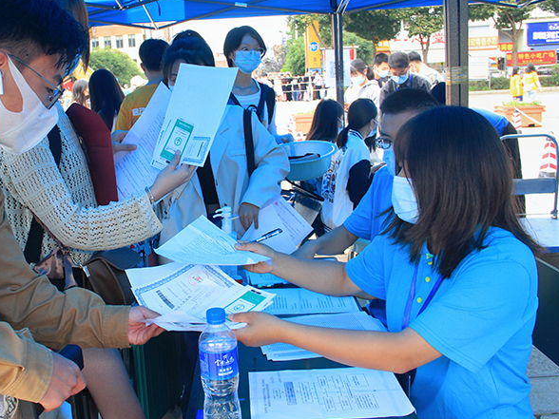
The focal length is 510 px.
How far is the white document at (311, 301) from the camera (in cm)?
197.4
